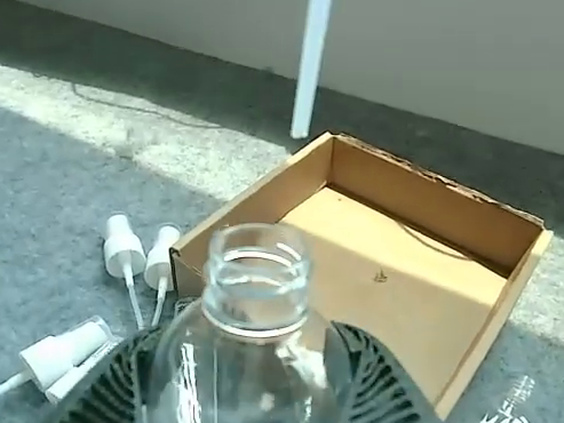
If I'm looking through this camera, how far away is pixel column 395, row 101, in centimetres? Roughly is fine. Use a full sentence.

Relative to the camera, pixel column 395, row 101 sits at a depth of 47 centimetres.

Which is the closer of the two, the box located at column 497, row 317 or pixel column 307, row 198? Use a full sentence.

Of the box located at column 497, row 317 and pixel column 307, row 198, the one in front from the camera's view is the box located at column 497, row 317.

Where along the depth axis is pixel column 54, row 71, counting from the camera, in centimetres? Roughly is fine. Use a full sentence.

Pixel column 54, row 71 is at a depth of 49 centimetres.

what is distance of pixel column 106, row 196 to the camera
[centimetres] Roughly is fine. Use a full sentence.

The depth of pixel column 106, row 196 is 36 centimetres.

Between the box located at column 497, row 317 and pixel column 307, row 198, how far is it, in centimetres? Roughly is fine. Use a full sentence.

Pixel column 307, row 198 and the box located at column 497, row 317 sit about 16 centimetres from each other.

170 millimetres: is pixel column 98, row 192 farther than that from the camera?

yes

